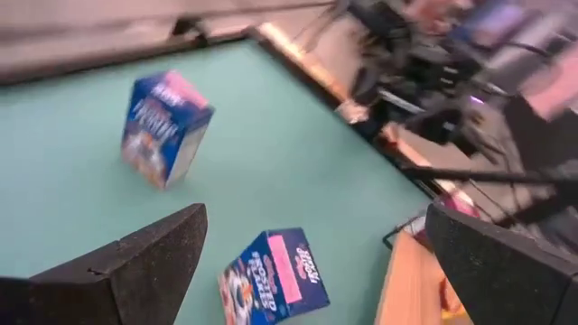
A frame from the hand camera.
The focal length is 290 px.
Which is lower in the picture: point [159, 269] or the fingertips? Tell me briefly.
In the picture, point [159, 269] appears lower than the fingertips.
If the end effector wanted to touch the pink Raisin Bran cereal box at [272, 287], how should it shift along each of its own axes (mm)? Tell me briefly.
Should be 26 mm to the left, 122 mm down and 96 mm forward.
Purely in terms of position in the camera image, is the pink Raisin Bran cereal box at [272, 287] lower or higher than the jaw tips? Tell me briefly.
In the camera image, the pink Raisin Bran cereal box at [272, 287] appears lower than the jaw tips.
